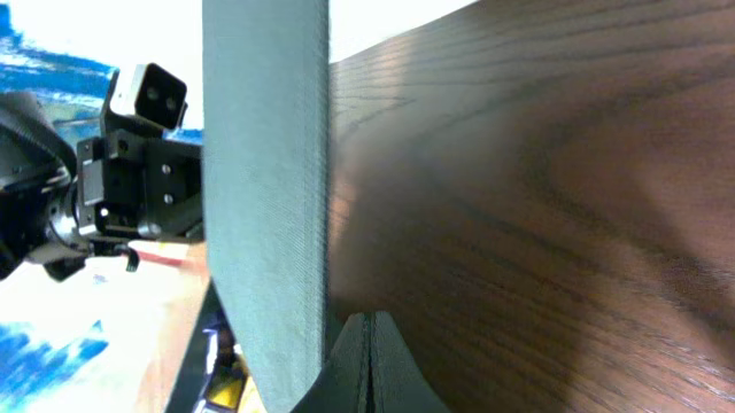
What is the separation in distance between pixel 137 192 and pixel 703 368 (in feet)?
0.946

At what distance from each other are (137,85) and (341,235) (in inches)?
7.15

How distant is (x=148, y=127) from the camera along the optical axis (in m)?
0.273

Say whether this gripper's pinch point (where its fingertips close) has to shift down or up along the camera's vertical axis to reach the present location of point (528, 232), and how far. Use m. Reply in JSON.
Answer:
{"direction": "up", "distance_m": 0.023}

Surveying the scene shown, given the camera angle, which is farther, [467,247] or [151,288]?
[151,288]

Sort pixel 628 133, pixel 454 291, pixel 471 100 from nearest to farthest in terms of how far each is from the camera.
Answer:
pixel 628 133, pixel 454 291, pixel 471 100

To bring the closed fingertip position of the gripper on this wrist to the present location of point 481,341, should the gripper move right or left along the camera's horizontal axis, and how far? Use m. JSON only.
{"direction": "right", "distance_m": 0.051}

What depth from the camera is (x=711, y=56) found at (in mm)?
123

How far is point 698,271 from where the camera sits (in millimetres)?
109

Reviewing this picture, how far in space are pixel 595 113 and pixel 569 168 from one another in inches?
0.96

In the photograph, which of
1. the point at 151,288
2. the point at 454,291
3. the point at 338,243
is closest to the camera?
the point at 454,291

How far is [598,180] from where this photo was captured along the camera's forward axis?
0.141 metres

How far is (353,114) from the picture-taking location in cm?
34.4

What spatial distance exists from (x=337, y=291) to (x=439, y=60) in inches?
7.01

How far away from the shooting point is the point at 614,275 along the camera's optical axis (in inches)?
5.00

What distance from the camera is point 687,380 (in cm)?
10.4

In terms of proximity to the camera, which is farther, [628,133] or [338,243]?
[338,243]

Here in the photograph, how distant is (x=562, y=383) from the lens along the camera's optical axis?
0.130 m

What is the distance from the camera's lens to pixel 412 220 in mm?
225

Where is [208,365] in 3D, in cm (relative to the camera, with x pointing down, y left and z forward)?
(10.3, 10.0, 23.8)

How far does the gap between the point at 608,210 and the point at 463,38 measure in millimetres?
153

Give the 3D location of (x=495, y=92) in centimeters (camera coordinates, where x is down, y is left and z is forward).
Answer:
(-6.1, -7.1, 20.1)

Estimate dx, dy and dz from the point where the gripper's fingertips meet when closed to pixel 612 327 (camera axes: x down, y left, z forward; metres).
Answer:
(0.006, -0.083, 0.028)

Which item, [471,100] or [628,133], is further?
[471,100]

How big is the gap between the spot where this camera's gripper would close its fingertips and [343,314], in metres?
0.167

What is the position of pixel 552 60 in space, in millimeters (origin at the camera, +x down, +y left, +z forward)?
(-69, -90, 176)

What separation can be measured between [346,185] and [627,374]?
0.751 feet
